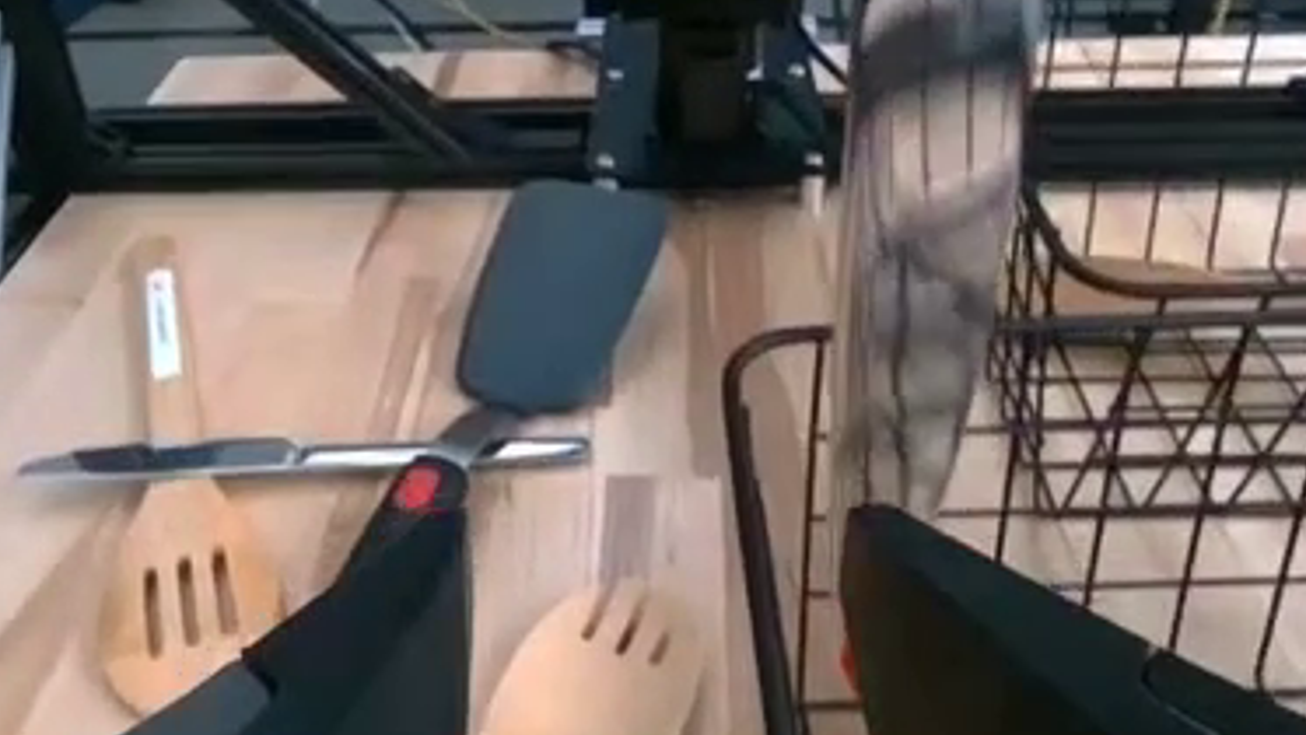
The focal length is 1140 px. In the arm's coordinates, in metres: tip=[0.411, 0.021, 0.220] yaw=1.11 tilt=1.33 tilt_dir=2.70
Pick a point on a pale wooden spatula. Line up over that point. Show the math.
Pale wooden spatula: at (596, 691)
Spot straight below the gripper: below the picture
Offset right in the picture ≈ -0.019 m
Offset up in the picture ≈ 0.150 m
Picture right, in the arm's axes = (cos(yaw), sin(yaw)) = (cos(1.11), sin(1.11)) = (0.445, 0.896)
Picture up, in the arm's axes = (-sin(yaw), cos(yaw)) = (-0.896, 0.445)
Move = offset right × picture right + offset up × picture up = -0.019 × (0.445, 0.896) + 0.150 × (-0.896, 0.445) = (-0.143, 0.050) m
New position = tip + move = (0.411, 0.021) + (-0.143, 0.050) = (0.268, 0.071) m
Length of the move = √((-0.143)² + 0.050²) = 0.151 m
Lined up to begin with (within 0.02 m)? 0.151 ≥ 0.02, so no
